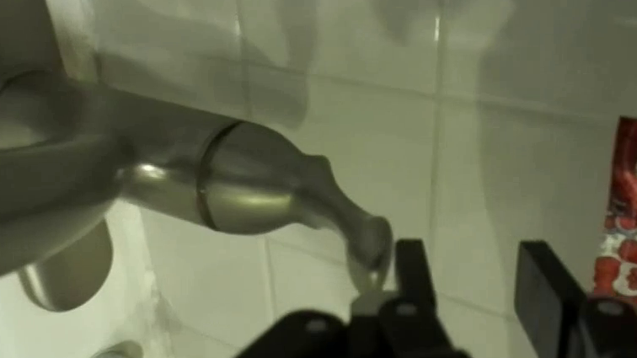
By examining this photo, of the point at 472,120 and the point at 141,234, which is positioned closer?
the point at 472,120

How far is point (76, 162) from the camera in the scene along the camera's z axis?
0.194 m

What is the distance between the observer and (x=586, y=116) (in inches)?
9.54

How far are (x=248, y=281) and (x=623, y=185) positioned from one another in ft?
0.923

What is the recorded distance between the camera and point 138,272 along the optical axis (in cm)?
45.9

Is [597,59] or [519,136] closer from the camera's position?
[597,59]

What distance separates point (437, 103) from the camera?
279 mm

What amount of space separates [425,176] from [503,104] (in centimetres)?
5.6

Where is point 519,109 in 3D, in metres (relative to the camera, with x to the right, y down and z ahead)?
(0.085, -0.030, 0.258)

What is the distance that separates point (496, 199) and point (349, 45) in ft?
0.328

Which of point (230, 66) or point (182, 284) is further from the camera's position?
point (182, 284)

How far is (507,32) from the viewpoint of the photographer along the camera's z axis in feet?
0.813

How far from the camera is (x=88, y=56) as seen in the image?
39.1 centimetres

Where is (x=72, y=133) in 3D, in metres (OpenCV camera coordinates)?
(-0.114, -0.021, 0.299)

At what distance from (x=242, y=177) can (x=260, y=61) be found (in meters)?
0.090

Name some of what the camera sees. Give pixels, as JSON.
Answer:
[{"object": "lever", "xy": [365, 235]}]

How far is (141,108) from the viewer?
0.292m

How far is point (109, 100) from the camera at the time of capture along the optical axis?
0.305 meters
